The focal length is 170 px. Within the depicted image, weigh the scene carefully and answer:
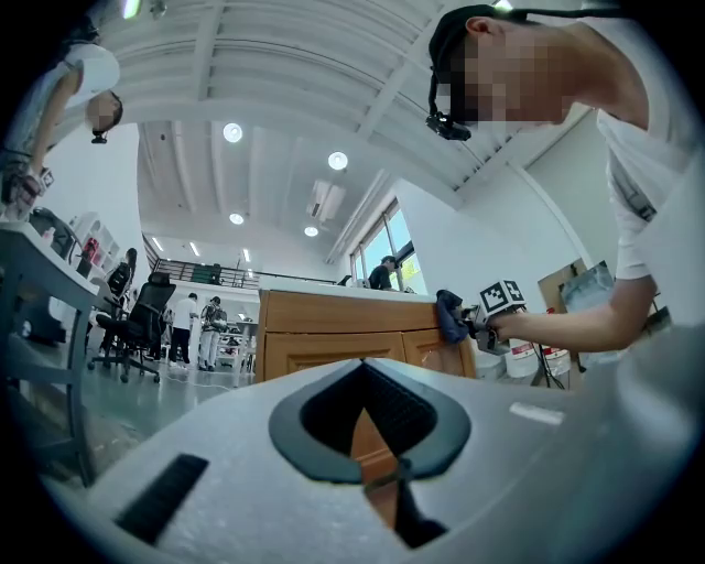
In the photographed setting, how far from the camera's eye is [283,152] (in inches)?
168.50

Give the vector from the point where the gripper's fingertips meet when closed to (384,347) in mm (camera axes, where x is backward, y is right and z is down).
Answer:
(-214, 50, 87)

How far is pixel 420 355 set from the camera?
0.36 metres

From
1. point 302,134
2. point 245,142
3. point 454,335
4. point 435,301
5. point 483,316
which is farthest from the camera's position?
point 245,142

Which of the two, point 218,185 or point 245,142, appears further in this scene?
point 218,185

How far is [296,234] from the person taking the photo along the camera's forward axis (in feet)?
24.27

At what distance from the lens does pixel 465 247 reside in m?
2.43

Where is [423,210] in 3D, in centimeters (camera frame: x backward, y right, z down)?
(-332.3, 144.7, -148.6)

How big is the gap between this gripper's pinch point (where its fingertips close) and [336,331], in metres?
0.19

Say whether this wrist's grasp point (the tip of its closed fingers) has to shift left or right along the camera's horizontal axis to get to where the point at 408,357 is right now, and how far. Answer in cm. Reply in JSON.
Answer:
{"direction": "right", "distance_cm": 10.5}

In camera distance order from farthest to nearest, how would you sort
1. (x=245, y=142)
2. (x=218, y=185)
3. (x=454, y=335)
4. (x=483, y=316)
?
(x=218, y=185), (x=245, y=142), (x=454, y=335), (x=483, y=316)

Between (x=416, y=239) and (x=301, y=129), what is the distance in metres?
2.94

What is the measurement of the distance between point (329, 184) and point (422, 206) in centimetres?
313.6

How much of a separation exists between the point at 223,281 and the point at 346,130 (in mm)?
6784

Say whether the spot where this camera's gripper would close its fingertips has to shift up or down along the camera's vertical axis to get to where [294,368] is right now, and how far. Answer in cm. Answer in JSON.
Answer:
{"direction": "down", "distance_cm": 9.0}

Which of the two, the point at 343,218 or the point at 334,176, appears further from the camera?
the point at 343,218

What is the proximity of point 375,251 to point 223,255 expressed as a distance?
243.27 inches

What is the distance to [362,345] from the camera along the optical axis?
1.001ft

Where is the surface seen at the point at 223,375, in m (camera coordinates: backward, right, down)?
(-2.405, -2.564, 1.843)

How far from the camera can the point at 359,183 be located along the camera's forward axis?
16.907 feet

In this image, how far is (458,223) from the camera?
100.31 inches

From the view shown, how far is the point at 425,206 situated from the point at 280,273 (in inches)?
235.05

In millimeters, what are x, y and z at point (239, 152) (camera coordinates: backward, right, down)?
(-4039, -3913, -4232)

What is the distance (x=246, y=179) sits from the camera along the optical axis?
4.95 metres

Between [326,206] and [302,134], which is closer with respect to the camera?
[302,134]

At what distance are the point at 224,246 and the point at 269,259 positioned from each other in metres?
2.07

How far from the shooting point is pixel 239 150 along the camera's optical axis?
3975 mm
